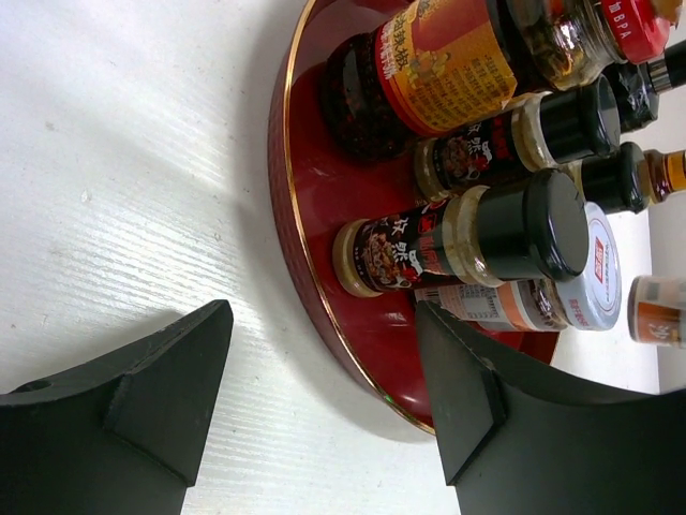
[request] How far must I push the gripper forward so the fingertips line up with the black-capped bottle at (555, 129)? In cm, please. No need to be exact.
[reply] 10 cm
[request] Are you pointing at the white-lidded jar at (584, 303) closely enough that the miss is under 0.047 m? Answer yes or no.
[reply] no
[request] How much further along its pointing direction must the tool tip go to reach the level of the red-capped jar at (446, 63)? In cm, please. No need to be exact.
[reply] 8 cm
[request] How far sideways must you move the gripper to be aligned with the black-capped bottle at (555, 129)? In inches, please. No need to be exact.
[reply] 4 in right
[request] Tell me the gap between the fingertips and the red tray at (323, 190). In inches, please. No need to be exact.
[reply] 3 in
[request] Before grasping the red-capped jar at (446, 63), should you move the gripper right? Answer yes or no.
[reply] yes
